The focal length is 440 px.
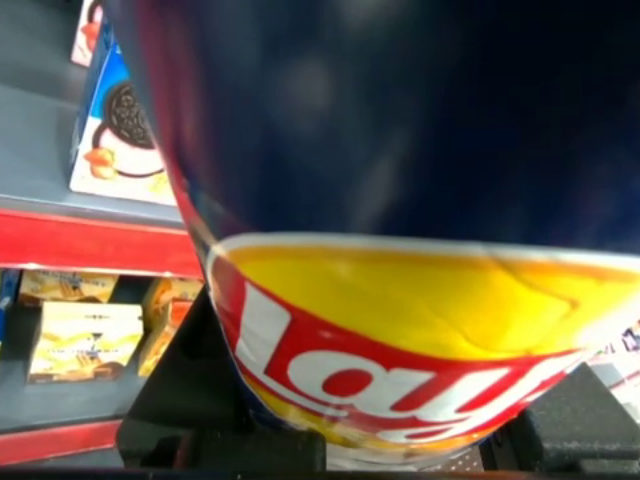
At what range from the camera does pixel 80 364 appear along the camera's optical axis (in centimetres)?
57.2

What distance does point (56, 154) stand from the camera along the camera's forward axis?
325mm

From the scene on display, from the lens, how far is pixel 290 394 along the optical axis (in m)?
0.067

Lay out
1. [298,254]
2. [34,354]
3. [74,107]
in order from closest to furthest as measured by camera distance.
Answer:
[298,254] < [74,107] < [34,354]

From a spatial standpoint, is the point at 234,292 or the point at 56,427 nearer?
the point at 234,292

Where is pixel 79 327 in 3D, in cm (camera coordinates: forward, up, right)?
(52.3, -10.3, -28.4)

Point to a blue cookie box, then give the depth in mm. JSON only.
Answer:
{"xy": [114, 127], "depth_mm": 283}

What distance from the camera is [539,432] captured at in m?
0.074

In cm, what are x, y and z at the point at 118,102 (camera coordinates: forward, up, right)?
(27.1, 8.5, -12.4)

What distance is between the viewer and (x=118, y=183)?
31.7 centimetres

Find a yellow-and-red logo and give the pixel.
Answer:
(435, 320)

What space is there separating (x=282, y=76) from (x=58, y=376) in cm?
66.8

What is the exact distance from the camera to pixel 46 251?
0.299 meters

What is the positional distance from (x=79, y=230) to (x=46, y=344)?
292 mm

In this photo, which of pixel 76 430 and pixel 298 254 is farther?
pixel 76 430

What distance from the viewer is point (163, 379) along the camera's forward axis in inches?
3.23

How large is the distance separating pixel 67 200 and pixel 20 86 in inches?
4.83

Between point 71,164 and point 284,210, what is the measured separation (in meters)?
0.316

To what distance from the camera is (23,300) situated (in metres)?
0.608
